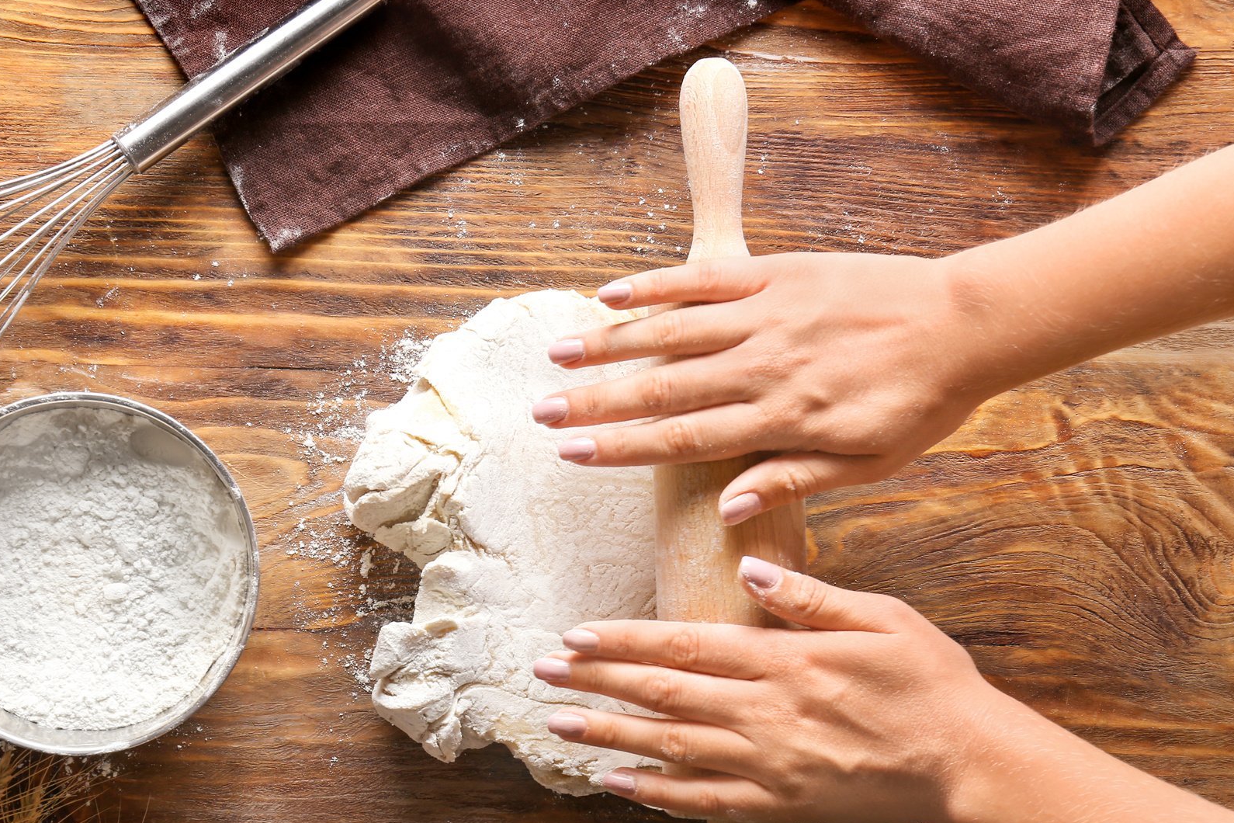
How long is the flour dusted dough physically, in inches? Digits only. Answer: 7.7
